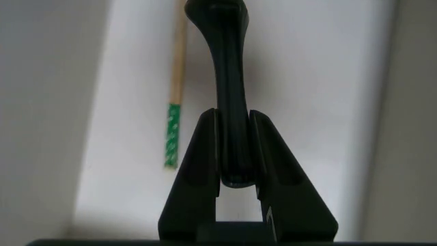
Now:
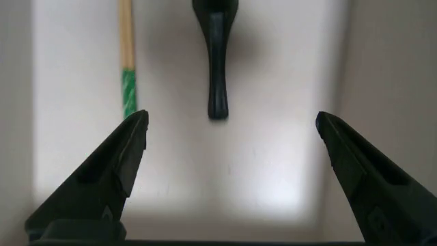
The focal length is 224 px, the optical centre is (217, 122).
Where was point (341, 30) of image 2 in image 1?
[381, 79]
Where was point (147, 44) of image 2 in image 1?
[195, 80]
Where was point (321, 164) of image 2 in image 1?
[358, 211]
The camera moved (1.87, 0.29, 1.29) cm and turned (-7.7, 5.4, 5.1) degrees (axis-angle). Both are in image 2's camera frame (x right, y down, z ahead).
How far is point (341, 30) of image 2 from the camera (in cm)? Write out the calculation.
Match in image 1: (381, 79)
Lens distortion: small
With the camera's turn undone = (381, 79) rotated by (7.7, -5.4, -5.1) degrees = (351, 37)
Parallax in x = 351 - 341 = 10 px
Pixels from centre = 351 - 217 = 134 px
Depth = (focal length * move right - pixels from centre * move ahead) / parallax = (224 * 1.87 - 134 * 1.29) / 10 = (418.88 - 172.86) / 10 = 246.02 / 10 = 24.6 cm
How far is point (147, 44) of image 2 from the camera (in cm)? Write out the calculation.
Match in image 1: (195, 80)
Lens distortion: small
With the camera's turn undone = (195, 80) rotated by (7.7, -5.4, -5.1) degrees = (167, 50)
Parallax in x = 167 - 147 = 20 px
Pixels from centre = 167 - 217 = -50 px
Depth = (focal length * move right - pixels from centre * move ahead) / parallax = (224 * 1.87 - (-50) * 1.29) / 20 = (418.88 - (-64.5)) / 20 = 483.38 / 20 = 24.2 cm
